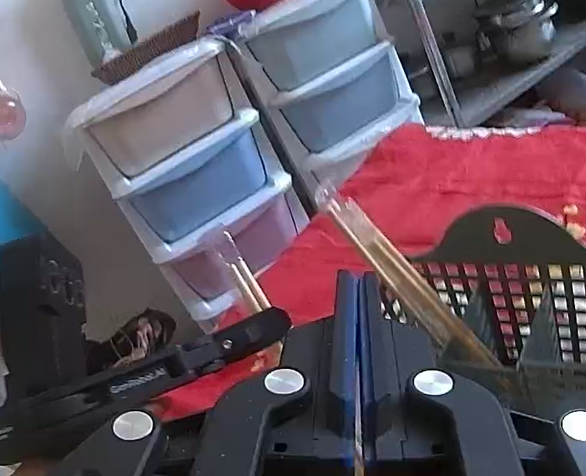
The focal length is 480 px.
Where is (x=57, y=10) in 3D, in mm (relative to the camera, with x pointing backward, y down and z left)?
(-991, -531, 606)

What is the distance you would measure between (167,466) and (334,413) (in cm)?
3.1

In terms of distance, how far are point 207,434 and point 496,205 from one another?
0.24 m

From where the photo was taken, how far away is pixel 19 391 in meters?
0.20

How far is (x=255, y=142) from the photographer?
3.289ft

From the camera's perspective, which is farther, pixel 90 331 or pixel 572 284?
pixel 90 331

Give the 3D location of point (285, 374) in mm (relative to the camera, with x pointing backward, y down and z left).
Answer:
(-88, 26, 2)

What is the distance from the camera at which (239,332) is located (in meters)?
0.25

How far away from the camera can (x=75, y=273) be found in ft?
0.90

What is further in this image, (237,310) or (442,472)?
(237,310)

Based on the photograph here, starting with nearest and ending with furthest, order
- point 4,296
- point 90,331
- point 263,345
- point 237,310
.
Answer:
point 4,296 < point 263,345 < point 237,310 < point 90,331

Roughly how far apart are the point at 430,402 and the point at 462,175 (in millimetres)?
578

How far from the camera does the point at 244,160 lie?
38.83 inches

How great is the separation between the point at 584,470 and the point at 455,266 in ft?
0.89

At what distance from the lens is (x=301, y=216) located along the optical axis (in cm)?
111.2

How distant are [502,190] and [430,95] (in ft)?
2.56

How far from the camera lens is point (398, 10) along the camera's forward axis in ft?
3.52

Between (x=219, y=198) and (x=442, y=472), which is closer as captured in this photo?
(x=442, y=472)

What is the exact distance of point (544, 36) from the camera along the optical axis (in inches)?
45.15

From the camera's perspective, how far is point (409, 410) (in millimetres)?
81

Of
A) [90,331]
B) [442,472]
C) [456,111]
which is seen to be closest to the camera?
[442,472]

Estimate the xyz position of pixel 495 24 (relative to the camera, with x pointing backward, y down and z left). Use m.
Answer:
(-1.183, -0.602, -0.573)

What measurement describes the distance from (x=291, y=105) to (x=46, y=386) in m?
0.87
